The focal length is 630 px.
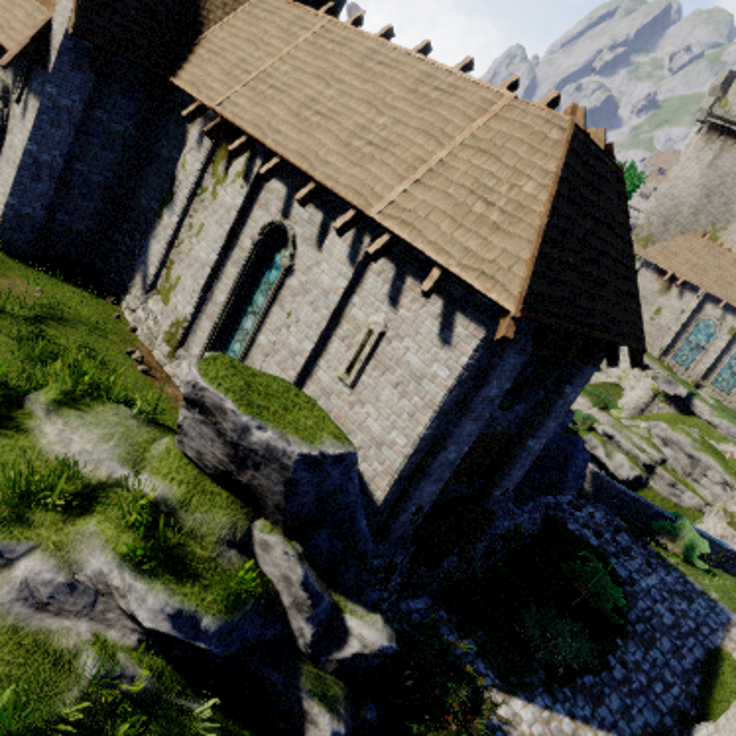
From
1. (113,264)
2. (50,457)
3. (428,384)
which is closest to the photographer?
(50,457)

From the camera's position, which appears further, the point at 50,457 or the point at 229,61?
the point at 229,61

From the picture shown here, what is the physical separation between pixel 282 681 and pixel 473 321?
21.0 ft

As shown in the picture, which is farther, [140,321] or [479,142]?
[140,321]

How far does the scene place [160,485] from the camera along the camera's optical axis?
943cm

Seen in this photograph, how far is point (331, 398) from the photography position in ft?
41.3

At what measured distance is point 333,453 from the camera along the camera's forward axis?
30.3ft

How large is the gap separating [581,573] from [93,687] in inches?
544

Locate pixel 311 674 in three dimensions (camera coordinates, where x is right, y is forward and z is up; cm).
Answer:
(-87, 986, -466)

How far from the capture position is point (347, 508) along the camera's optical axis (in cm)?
1041

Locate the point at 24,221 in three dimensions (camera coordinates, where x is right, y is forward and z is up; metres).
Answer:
(-9.02, 16.20, 3.88)

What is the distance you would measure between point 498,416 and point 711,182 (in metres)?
43.0

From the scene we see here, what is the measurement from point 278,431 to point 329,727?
14.8 ft

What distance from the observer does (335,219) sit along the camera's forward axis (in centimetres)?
1279

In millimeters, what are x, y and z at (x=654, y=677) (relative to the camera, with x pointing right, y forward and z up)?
(7480, 17020, -8065)

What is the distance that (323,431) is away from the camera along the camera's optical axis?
943 centimetres

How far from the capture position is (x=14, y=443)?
9404 millimetres

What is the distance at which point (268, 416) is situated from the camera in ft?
30.1

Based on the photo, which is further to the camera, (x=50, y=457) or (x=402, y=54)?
(x=402, y=54)

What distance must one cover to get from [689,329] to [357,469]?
4050 centimetres

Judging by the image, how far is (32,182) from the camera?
51.7ft

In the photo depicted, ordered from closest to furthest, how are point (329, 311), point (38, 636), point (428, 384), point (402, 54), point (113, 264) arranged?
point (38, 636)
point (428, 384)
point (329, 311)
point (402, 54)
point (113, 264)

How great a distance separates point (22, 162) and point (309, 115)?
7.57 m
